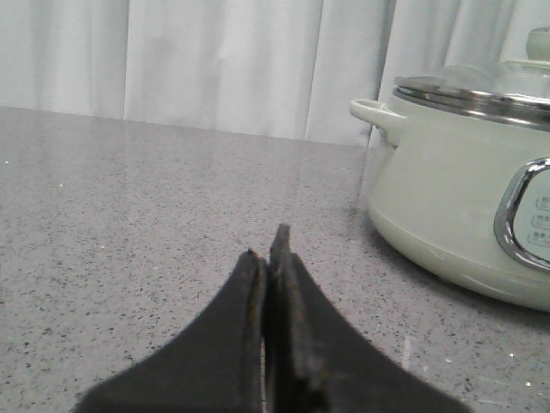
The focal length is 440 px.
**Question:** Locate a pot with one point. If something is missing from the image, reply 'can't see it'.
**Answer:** x=462, y=204

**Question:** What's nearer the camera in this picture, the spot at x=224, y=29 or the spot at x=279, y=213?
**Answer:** spot at x=279, y=213

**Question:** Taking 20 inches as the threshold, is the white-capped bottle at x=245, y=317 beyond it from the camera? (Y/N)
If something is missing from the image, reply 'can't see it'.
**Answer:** can't see it

